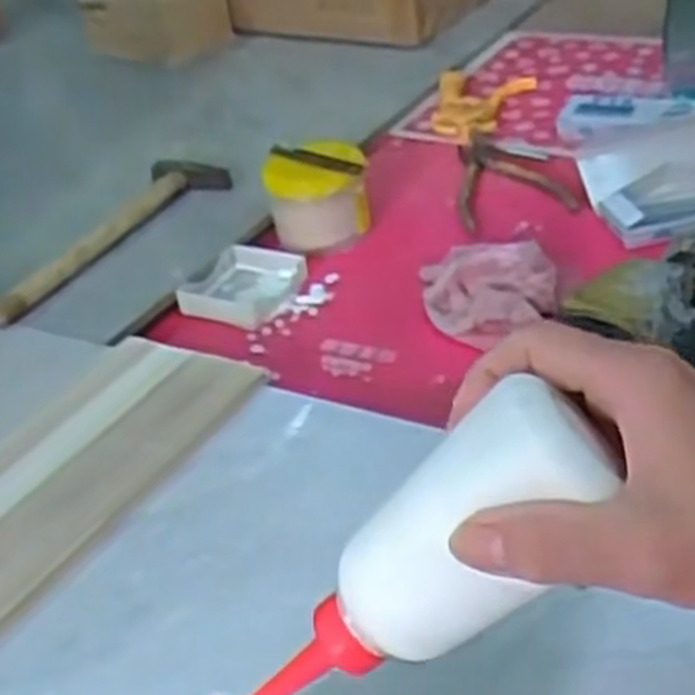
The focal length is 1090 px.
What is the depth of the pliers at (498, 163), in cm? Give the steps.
Edges: (456, 204), (581, 204)
Actual span parallel to the image plane ≈ 10.4 cm
Apparent span = 581 - 456 = 125 px
Distance from the camera = focal length × actual span / apparent span = 1090 × 10.4 / 125 = 90.7 cm
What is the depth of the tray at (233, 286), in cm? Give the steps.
Edges: (177, 288), (284, 307)
Actual span parallel to the image plane ≈ 8.1 cm
Apparent span = √((284 - 177)² + (307 - 288)²) = 109 px
Distance from the camera = focal length × actual span / apparent span = 1090 × 8.1 / 109 = 81.0 cm
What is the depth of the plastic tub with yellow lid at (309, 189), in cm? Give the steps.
Edges: (316, 139), (315, 251)
Actual span parallel to the image plane ≈ 8.8 cm
Apparent span = √((316 - 315)² + (251 - 139)²) = 112 px
Distance from the camera = focal length × actual span / apparent span = 1090 × 8.8 / 112 = 85.6 cm
